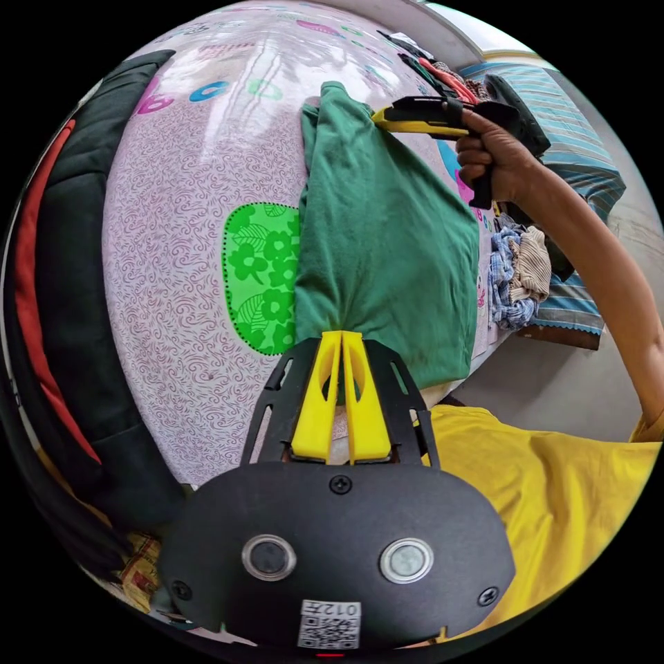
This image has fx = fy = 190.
depth of the spot at pixel (394, 178)	0.17 metres
camera range to the spot at pixel (310, 322)	0.14 metres
Distance (the spot at pixel (394, 178), the spot at pixel (234, 192))	0.17 metres
the spot at pixel (234, 192) vs the spot at pixel (357, 445) depth delta	0.04 metres
the spot at pixel (357, 445) / the spot at pixel (310, 322) distance	0.10 metres
